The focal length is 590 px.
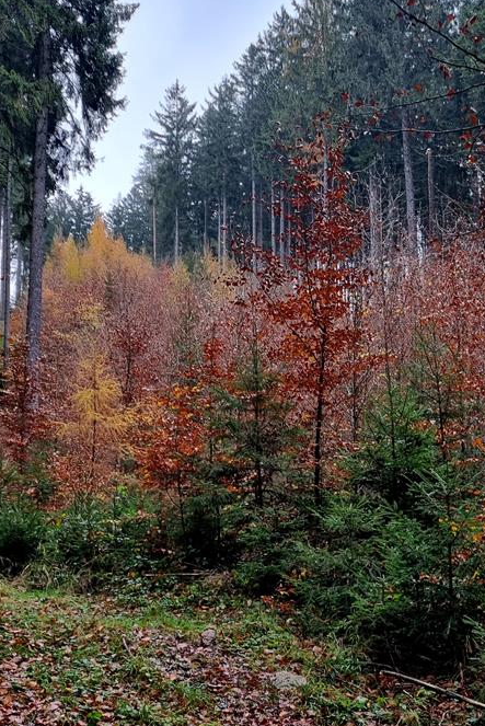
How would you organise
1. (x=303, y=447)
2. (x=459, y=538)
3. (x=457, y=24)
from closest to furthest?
1. (x=457, y=24)
2. (x=459, y=538)
3. (x=303, y=447)

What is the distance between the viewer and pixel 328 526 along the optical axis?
7.36 m

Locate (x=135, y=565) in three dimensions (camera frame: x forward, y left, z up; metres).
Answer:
(9.79, 1.70, -3.22)

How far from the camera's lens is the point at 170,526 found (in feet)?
32.5

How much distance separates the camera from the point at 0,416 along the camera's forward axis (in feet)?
48.6

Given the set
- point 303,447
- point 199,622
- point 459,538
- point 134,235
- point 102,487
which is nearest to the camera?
point 459,538

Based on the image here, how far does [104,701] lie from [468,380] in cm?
616

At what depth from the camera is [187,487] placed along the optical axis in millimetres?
9688

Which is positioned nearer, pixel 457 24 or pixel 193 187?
pixel 457 24

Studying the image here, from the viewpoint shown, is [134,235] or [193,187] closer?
[193,187]

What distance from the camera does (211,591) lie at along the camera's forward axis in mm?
8769

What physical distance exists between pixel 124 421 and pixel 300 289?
307 inches

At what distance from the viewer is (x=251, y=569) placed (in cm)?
850

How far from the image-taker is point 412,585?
6237 millimetres

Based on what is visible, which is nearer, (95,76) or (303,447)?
(303,447)

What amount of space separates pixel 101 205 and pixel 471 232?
55836 mm

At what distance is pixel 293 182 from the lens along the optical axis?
915 cm

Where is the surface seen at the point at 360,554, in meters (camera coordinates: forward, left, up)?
(7.22, -1.43, -2.30)

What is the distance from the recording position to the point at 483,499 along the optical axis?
673 cm

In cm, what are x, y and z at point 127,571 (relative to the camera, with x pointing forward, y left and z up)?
(971, 181, -327)

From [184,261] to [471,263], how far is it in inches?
1088

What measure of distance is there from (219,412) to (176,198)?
117 ft

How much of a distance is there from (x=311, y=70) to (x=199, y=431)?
22.3 metres
